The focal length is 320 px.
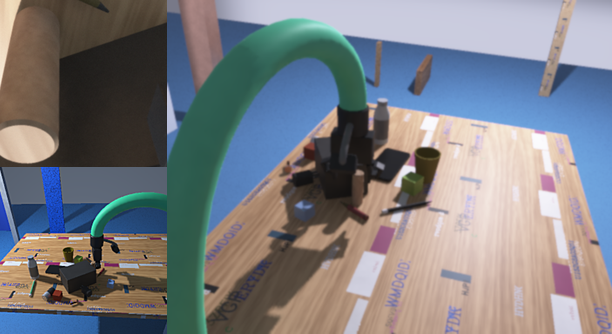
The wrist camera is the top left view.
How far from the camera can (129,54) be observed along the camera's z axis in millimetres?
171

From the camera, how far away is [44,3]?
16.7cm

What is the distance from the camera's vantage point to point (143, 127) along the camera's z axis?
0.135 meters

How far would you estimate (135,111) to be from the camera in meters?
0.142

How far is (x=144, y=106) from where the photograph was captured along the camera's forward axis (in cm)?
14.3

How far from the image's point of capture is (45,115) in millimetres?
113
